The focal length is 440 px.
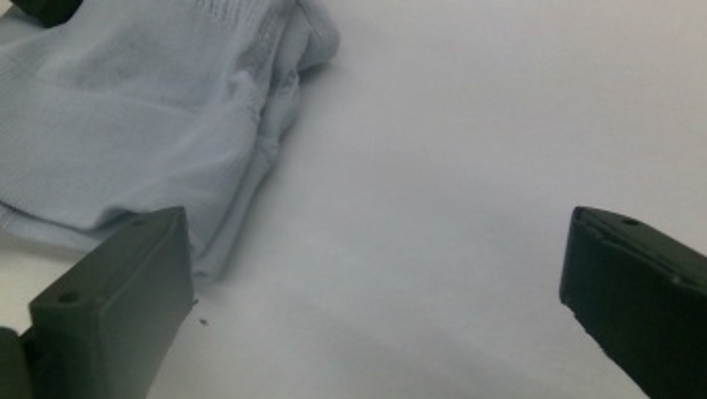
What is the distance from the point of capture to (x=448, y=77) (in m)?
0.218

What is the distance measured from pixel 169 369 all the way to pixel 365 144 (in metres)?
0.112

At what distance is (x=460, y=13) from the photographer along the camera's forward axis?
0.840 feet

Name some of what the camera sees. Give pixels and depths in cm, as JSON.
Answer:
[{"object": "garment", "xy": [112, 108], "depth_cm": 17.8}]

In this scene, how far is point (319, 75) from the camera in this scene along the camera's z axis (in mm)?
219

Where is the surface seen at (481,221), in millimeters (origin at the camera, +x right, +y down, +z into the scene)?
(46, 8, 163)

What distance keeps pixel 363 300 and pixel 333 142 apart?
2.92 inches

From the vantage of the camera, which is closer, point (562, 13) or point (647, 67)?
point (647, 67)

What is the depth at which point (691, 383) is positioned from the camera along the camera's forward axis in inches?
2.67

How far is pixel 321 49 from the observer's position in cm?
20.9

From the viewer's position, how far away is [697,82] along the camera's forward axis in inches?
8.41

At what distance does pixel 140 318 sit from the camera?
73 millimetres

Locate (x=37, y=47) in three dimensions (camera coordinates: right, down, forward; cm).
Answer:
(-13.6, -6.5, 18.2)

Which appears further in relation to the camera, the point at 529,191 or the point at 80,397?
the point at 529,191

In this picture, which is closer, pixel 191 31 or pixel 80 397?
pixel 80 397

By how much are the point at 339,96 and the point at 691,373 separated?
0.170 metres

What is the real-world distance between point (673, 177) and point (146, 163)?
0.207 metres

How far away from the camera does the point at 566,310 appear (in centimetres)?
14.2
